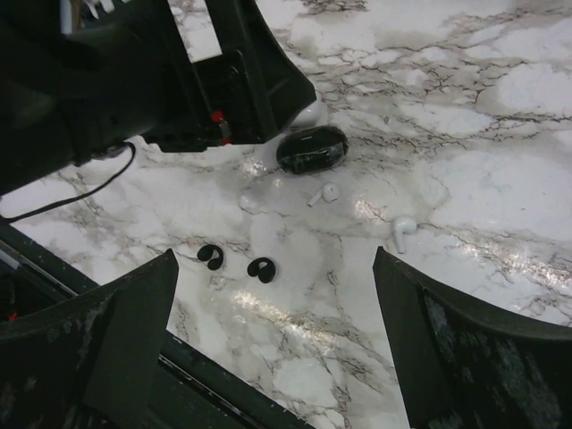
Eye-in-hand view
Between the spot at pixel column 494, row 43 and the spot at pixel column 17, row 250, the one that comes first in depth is the spot at pixel column 494, row 43.
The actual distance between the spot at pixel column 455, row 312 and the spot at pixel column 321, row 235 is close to 24.0 centimeters.
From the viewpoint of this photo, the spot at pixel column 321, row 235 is 32.4 centimeters away.
